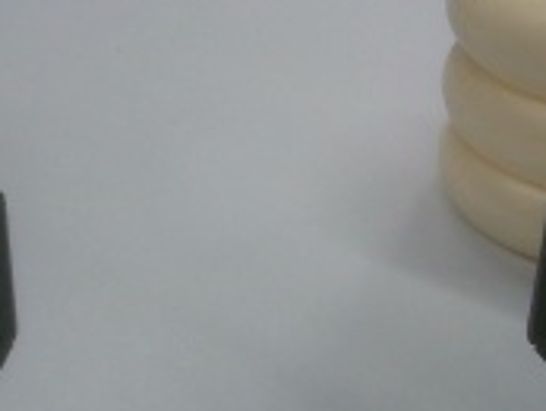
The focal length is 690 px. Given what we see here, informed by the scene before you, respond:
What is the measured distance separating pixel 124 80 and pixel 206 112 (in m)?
0.07

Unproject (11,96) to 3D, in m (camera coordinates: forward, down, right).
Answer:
(0.390, -0.064, -0.155)

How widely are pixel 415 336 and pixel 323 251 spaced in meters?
0.05

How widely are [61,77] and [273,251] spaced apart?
0.20 m

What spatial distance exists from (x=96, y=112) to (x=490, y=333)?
232 mm

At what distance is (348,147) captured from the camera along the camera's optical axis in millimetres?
322

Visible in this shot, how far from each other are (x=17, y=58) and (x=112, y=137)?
12.9 centimetres

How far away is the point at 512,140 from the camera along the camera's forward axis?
0.23 m

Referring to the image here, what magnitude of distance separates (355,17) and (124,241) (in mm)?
218

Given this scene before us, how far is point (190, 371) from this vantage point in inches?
9.20

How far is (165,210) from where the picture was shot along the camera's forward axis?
0.983ft

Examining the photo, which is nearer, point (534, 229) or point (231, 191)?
point (534, 229)

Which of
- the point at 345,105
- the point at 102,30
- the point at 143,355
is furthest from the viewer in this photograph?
the point at 102,30

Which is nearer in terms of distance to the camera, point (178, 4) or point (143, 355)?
point (143, 355)

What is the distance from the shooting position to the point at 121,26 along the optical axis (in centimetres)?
44.6

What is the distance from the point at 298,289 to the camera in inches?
10.16

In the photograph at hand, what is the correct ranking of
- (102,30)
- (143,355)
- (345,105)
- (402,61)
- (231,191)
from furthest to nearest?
(102,30) > (402,61) > (345,105) > (231,191) > (143,355)

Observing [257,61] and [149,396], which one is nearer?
[149,396]

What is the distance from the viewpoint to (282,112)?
1.145 feet

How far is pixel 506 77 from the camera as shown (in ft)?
0.72

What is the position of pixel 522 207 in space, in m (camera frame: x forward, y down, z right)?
(0.242, 0.000, 0.084)

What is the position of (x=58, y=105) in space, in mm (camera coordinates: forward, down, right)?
(377, -56, -122)

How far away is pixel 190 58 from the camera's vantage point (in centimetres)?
40.4
